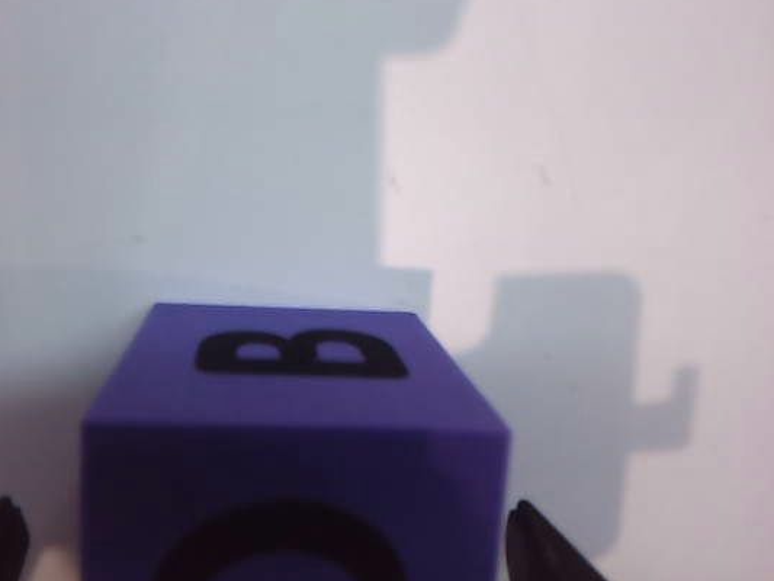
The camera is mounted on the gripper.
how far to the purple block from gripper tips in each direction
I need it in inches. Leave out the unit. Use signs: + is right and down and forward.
+0.2, -0.8, -0.3

